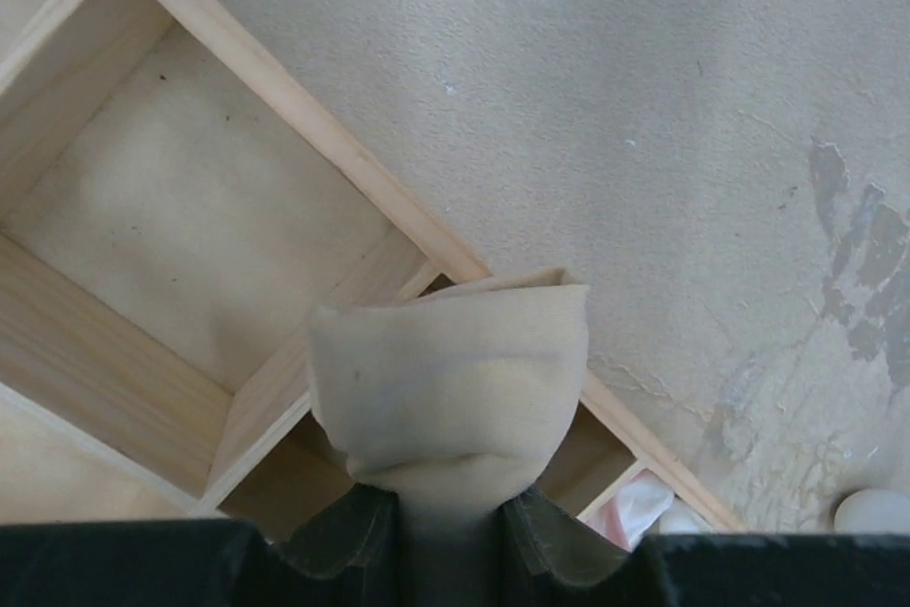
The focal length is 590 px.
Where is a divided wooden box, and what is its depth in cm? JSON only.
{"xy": [138, 203], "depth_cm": 15.2}
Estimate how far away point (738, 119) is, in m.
0.182
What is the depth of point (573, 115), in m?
0.170
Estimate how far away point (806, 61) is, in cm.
18.1
